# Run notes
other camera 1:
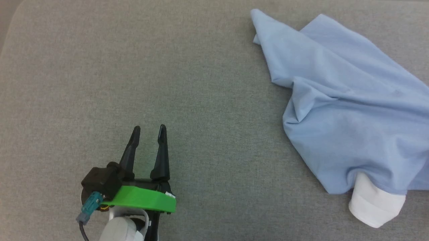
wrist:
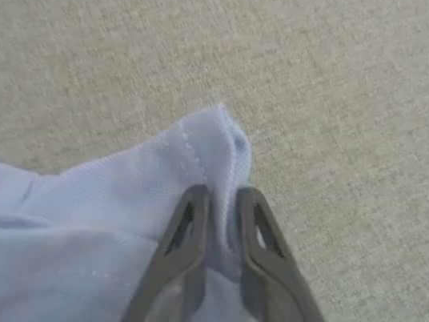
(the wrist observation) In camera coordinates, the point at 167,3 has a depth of 14.6 cm.
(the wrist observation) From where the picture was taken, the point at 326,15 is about 15.9 cm away.
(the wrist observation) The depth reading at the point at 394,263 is 12.7 cm.
